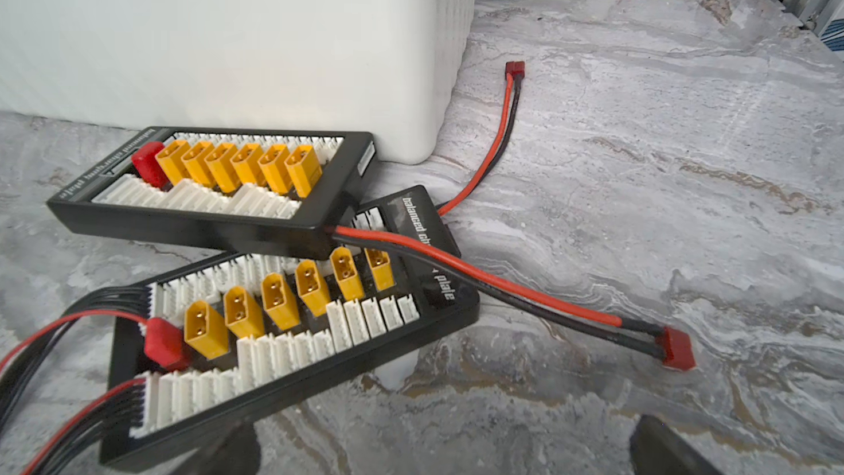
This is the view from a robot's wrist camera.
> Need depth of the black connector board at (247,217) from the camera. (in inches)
6.2 in
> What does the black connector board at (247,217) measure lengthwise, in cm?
14.5 cm
